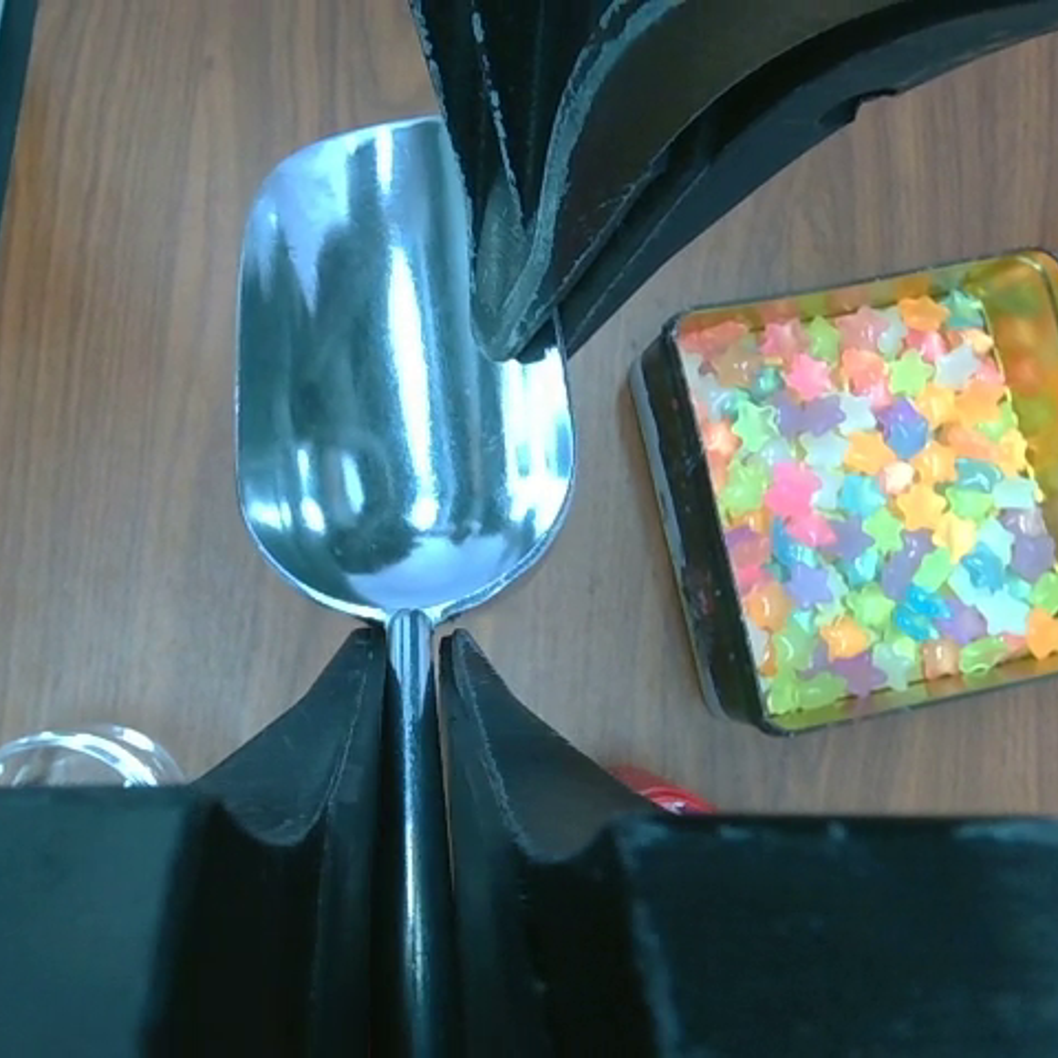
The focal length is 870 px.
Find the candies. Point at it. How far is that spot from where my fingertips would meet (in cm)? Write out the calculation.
Where the fingertips would meet: at (412, 647), depth ≈ 14.9 cm
Candies: at (867, 488), depth ≈ 37.8 cm
Ahead = object depth - fingertip depth = 37.8 - 14.9 = 22.9 cm
Right of the fingertips ≈ 19.7 cm
Down from the fingertips ≈ -4.2 cm
Total distance = √(ahead² + right² + down²) = √(22.9² + 19.7² + (-4.2)²) = 30.5 cm
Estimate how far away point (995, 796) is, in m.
0.377
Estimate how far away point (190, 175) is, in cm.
39.3
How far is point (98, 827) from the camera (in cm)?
3.4
